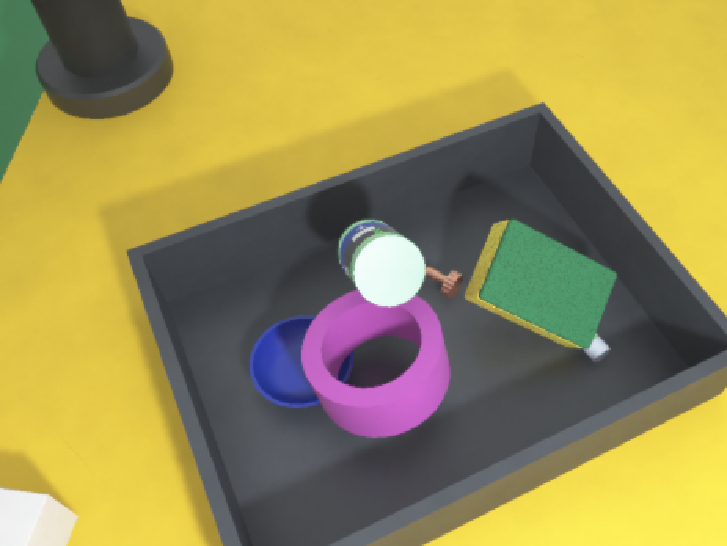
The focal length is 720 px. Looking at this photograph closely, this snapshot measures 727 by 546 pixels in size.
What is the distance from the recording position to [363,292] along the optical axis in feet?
1.655

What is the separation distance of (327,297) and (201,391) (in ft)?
0.442

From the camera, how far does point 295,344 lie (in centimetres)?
61.9

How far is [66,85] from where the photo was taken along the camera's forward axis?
784mm

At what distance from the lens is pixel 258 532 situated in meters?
0.536

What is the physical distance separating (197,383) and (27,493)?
147mm

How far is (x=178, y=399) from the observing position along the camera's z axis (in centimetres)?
52.3

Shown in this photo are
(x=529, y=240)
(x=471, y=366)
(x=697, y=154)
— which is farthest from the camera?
(x=697, y=154)

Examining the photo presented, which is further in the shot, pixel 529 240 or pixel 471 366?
pixel 471 366

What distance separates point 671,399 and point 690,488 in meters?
0.080

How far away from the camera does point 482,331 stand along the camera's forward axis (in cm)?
62.0

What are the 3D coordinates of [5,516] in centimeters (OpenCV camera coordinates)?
(-24.3, 16.6, 50.4)

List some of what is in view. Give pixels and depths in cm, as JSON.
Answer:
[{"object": "bottle", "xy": [380, 262], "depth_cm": 50.2}, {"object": "bolt", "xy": [446, 281], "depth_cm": 62.5}, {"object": "sponge", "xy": [540, 284], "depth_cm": 56.4}]

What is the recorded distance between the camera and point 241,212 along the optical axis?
24.35 inches

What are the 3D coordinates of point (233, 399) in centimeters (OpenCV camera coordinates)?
(-10.7, 10.4, 59.9)

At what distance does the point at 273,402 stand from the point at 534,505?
21.7 cm

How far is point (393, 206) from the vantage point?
2.250 ft
